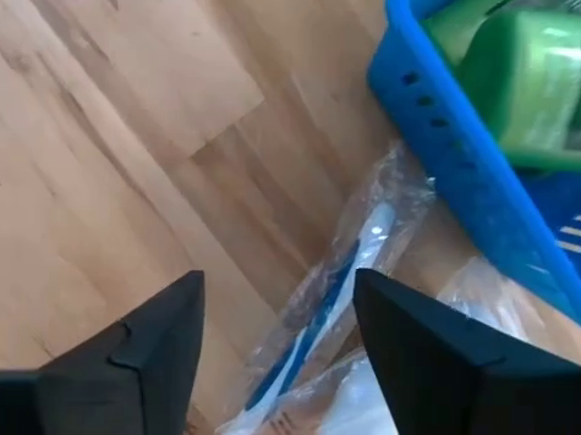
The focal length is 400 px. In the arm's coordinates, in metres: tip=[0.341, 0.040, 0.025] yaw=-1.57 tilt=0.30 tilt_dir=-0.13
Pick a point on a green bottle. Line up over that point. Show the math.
Green bottle: pixel (559, 81)
Spot straight below the gripper: (274, 262)
Error right in the image ~ 0.063 m
Error up in the image ~ 0.051 m
Image right, in the arm's axes = (cos(yaw), sin(yaw)) = (cos(-1.57), sin(-1.57)) = (0.001, -1.000)
Image up, in the arm's axes = (-sin(yaw), cos(yaw)) = (1.000, 0.001)
Move = error right * image right + error up * image up = 0.063 * (0.001, -1.000) + 0.051 * (1.000, 0.001) = (0.051, -0.063) m
Target = tip + move = (0.341, 0.040) + (0.051, -0.063) = (0.392, -0.023) m
Length of the move = sqrt(0.051**2 + (-0.063)**2) = 0.081 m
Lined up before moving (within 0.02 m)? 0.081 >= 0.02, so no
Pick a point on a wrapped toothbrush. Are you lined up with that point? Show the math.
Wrapped toothbrush: pixel (321, 318)
Spot straight below the gripper: (274, 262)
Error right in the image ~ 0.017 m
Error up in the image ~ -0.020 m
Image right, in the arm's axes = (cos(yaw), sin(yaw)) = (cos(-1.57), sin(-1.57)) = (0.001, -1.000)
Image up, in the arm's axes = (-sin(yaw), cos(yaw)) = (1.000, 0.001)
Move = error right * image right + error up * image up = 0.017 * (0.001, -1.000) + (-0.020) * (1.000, 0.001) = (-0.020, -0.017) m
Target = tip + move = (0.341, 0.040) + (-0.020, -0.017) = (0.321, 0.023) m
Length of the move = sqrt((-0.020)**2 + (-0.017)**2) = 0.026 m
Lined up (within 0.02 m)? 0.026 >= 0.02, so no
